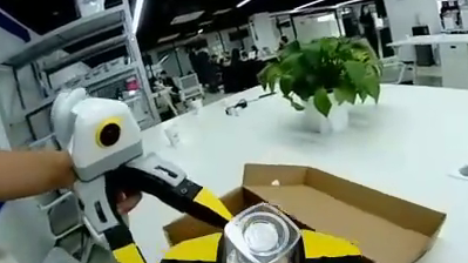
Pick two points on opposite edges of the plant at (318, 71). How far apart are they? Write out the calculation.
True span: about 20.1 cm
Opposite edges: (315, 41), (324, 116)
Apparent span = sqrt((324 - 315)^2 + (116 - 41)^2) = 76 px
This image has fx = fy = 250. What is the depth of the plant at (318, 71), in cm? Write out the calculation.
Distance from the camera = focal length * true span / apparent span = 250 * 20.1 / 76 = 66.1 cm
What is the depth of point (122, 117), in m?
0.20
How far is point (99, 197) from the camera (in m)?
0.18
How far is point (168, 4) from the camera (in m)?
4.49
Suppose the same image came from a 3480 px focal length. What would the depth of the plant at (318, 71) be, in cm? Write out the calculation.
Distance from the camera = focal length * true span / apparent span = 3480 * 20.1 / 76 = 920.4 cm
